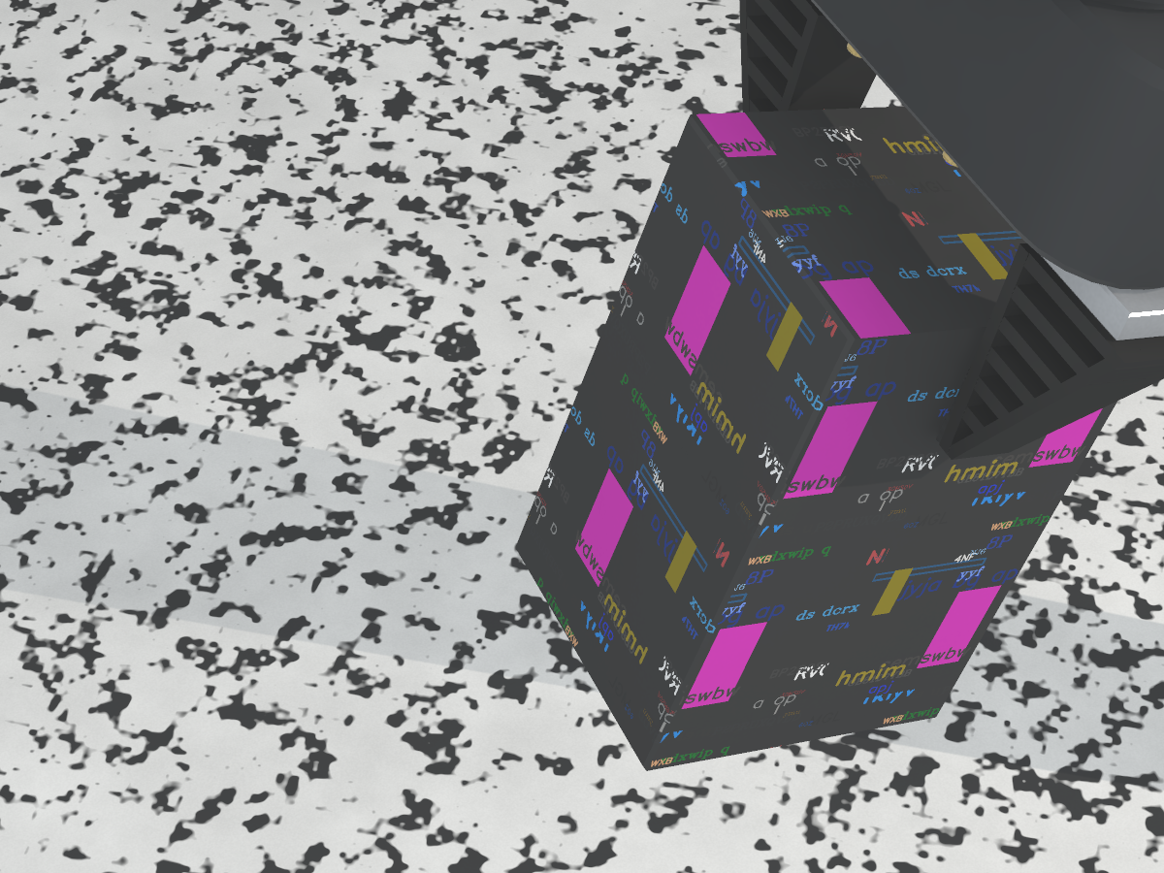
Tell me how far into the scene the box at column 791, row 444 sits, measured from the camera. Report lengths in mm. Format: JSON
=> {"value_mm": 494}
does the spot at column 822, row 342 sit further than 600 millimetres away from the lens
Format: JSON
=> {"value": false}
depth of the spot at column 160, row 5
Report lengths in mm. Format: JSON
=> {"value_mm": 1262}
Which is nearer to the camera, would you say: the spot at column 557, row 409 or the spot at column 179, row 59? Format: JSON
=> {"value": "spot at column 557, row 409"}
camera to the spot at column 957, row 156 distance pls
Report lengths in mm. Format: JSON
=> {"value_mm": 475}
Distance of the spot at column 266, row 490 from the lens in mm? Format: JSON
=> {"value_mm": 1025}
